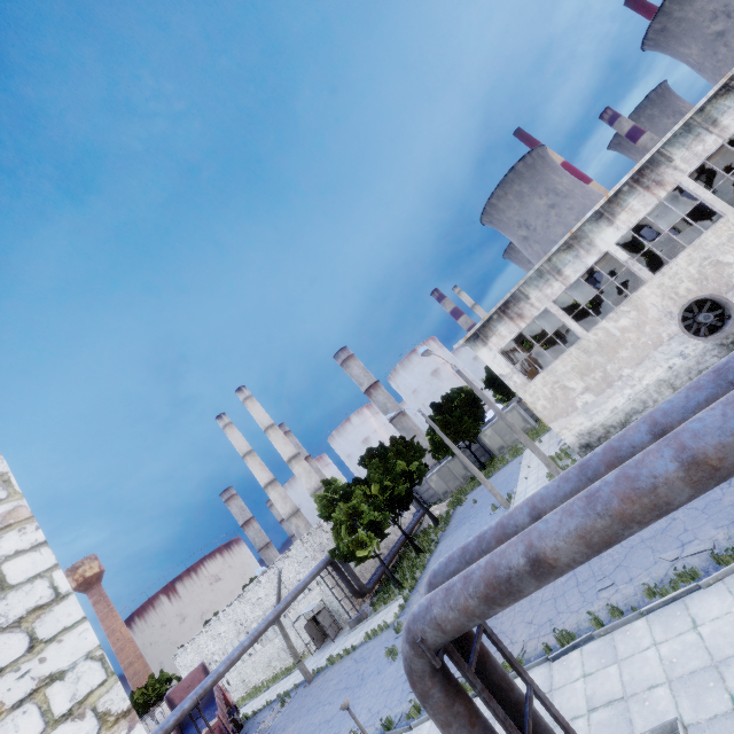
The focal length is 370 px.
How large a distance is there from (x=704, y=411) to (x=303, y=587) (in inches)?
1153

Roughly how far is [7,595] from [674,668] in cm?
1164

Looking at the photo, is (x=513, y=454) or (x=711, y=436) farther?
(x=513, y=454)

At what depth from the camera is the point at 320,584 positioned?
104 ft

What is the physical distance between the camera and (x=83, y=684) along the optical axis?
2.77m

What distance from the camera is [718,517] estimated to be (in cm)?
1043

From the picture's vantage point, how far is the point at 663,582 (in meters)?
10.0

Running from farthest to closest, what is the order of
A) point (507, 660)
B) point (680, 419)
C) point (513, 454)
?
point (513, 454), point (507, 660), point (680, 419)

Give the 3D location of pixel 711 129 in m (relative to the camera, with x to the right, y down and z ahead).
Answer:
(16.40, -11.33, 17.47)

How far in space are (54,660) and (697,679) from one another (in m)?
10.9

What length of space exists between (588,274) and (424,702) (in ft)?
129

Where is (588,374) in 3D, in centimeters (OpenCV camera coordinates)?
(1244, 42, 2058)

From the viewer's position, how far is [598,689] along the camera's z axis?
877 cm

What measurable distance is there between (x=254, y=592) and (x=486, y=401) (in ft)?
102

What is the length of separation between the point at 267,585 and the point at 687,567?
1338 inches

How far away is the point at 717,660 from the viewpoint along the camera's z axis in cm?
738

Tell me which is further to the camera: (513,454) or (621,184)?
(513,454)

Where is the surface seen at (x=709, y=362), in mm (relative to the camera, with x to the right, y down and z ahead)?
(17038, -200, 18266)

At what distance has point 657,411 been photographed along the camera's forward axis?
179 inches

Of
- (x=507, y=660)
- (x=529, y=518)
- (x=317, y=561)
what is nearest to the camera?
(x=529, y=518)

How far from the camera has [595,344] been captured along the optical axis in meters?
20.3

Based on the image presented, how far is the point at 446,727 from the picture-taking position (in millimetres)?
4844

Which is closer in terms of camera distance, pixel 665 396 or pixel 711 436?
pixel 711 436
